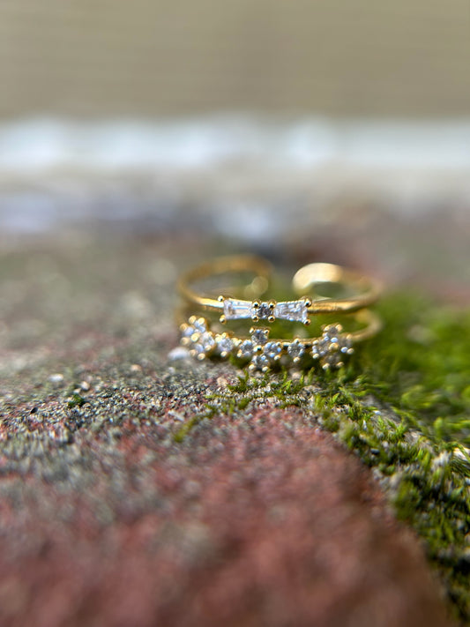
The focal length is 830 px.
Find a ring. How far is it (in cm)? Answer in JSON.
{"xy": [277, 348], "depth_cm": 7.1}
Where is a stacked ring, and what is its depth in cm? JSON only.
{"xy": [273, 310], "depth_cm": 7.6}
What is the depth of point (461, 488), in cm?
6.0
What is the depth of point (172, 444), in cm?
5.9
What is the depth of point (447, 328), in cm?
8.5
